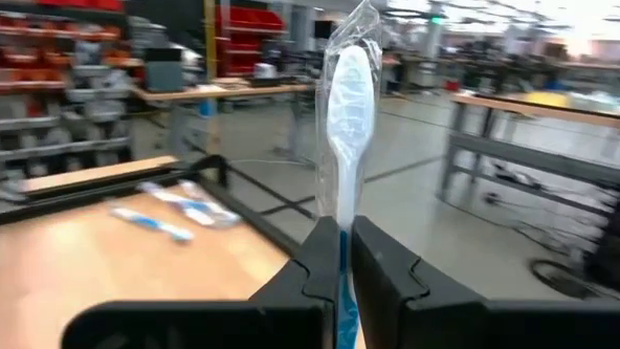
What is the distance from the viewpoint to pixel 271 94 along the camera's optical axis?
2.603m

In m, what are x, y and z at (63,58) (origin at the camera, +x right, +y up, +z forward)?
(-1.299, 0.612, 1.756)

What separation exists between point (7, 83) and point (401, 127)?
13.457ft

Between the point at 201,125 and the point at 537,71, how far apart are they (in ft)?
10.396

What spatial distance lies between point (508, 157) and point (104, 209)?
2.314m

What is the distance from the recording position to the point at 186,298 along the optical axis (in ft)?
1.330

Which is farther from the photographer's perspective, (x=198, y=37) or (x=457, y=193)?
(x=198, y=37)

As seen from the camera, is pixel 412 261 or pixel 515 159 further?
pixel 515 159

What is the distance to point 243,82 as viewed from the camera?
102.60 inches

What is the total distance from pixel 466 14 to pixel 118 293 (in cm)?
558.3

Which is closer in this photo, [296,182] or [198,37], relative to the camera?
[296,182]

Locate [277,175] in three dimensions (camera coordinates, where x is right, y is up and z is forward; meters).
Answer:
(-0.280, -0.008, 2.879)

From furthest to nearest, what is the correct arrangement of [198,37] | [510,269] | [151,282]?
[198,37] > [510,269] > [151,282]

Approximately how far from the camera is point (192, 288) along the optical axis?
421 millimetres

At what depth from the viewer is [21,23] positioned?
1629 millimetres

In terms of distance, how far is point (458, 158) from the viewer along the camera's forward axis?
2605 millimetres

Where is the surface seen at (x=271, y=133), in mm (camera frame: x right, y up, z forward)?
(-453, 484, 4012)

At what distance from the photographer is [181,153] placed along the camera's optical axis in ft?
8.720

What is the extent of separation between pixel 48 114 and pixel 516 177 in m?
3.010

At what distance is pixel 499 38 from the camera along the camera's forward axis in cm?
458.0

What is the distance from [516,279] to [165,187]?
184.6 centimetres

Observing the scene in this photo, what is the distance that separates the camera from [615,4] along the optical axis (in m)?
3.736

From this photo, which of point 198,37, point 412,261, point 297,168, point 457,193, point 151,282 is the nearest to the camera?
point 412,261
